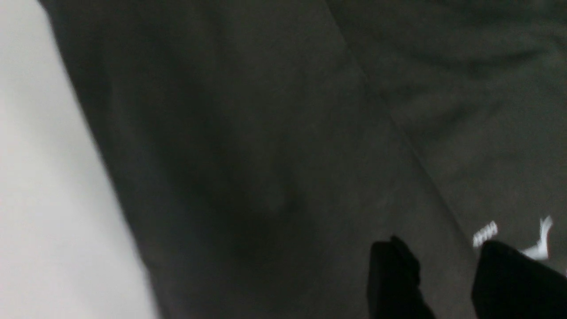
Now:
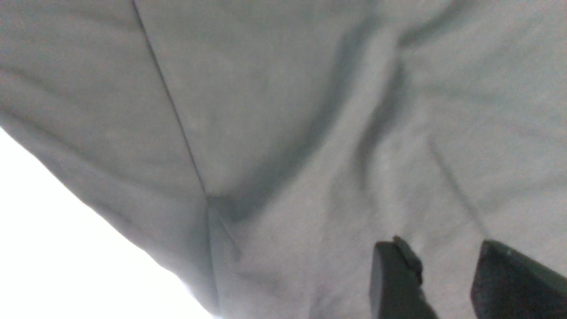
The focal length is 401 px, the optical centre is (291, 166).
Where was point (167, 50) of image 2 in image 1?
out of view
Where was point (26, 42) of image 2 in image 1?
out of view
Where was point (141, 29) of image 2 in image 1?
out of view
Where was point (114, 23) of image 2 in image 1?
out of view
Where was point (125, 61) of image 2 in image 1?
out of view
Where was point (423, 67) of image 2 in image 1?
out of view
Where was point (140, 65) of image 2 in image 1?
out of view
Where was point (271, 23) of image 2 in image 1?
out of view
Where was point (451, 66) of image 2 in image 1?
out of view
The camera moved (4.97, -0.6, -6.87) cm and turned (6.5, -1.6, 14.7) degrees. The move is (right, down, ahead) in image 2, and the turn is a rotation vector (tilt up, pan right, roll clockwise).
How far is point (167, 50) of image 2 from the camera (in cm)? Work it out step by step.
Same point in image 1: out of view, so can't triangulate
Depth by eye ≈ 30.3 cm
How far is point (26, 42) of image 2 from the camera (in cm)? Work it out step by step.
Same point in image 1: out of view, so can't triangulate
Depth by eye ≈ 30.2 cm
